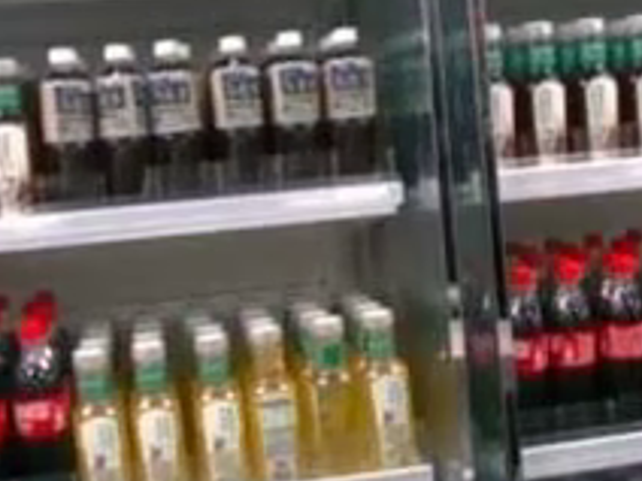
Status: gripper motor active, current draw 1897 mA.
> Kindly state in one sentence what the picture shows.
The picture shows a somewhat blurry view of shelves stocked with rows of bottled beverages.
> If you stretched a string from the drink shelves located at (255, 176) straight to the surface at (510, 440), how long would it be in meters? Round it. Answer in a sentence.
It comes to 0.5 m.
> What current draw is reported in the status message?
The reported current draw is 1897 mA.
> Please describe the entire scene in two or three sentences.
The photograph shows bottled drinks arranged in rows on shelves with white front edges, with a dark vertical divider separating the left and right sections. Dark bottles with white caps and pale labels stand on the upper left shelf, while yellow drinks and red-capped dark bottles stand below. The right section holds bottles with green and white tops above more red-capped dark bottles, and the image is somewhat blurry.
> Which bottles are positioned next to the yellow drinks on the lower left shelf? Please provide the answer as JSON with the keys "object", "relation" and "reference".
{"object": "dark bottles with red caps and red labels", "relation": "next to", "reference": "yellow drinks on the lower left shelf"}
